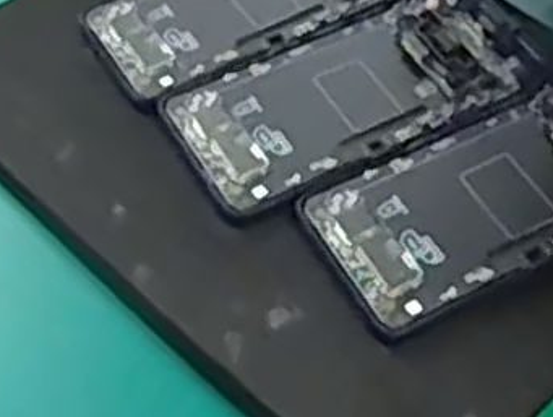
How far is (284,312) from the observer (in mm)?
454

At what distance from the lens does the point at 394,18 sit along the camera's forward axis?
54.3 cm

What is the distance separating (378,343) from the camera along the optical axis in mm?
442

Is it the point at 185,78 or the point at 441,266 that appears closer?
the point at 441,266

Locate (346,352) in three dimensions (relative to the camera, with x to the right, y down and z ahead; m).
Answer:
(0.027, 0.057, 0.442)

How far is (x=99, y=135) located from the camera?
51.9 cm

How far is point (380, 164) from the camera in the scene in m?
0.487

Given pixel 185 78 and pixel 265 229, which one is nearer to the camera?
pixel 265 229

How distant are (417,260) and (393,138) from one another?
0.224ft

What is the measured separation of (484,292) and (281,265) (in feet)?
0.274

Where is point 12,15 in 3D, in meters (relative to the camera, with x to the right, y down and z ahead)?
(-0.134, -0.098, 0.577)

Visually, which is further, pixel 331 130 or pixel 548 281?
pixel 331 130

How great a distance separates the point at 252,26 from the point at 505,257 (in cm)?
17.6

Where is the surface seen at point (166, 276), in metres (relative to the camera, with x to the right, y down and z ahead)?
(-0.046, 0.028, 0.471)

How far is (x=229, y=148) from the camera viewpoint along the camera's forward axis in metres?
0.492

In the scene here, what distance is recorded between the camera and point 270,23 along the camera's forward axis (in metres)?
0.547

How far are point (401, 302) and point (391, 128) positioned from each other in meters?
0.092

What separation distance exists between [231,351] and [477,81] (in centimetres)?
17.3

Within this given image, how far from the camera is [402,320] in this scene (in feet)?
1.447

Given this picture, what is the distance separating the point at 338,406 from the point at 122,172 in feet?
0.482

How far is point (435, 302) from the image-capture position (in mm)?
444
